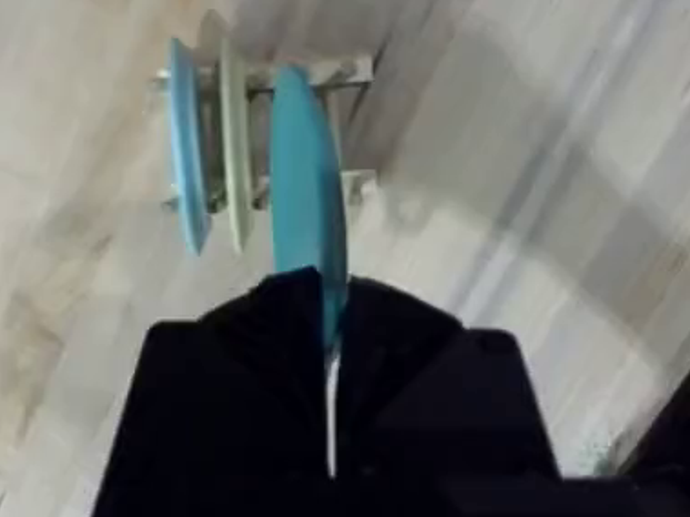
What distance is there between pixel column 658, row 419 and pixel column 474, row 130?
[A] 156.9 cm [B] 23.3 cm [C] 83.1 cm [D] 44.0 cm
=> [B] 23.3 cm
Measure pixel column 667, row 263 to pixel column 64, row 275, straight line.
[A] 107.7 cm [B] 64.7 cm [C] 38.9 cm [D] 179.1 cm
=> [C] 38.9 cm
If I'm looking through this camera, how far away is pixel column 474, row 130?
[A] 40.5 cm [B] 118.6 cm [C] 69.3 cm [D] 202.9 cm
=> [A] 40.5 cm
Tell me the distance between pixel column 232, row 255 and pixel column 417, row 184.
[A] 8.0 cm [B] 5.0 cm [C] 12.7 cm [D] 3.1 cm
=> [C] 12.7 cm
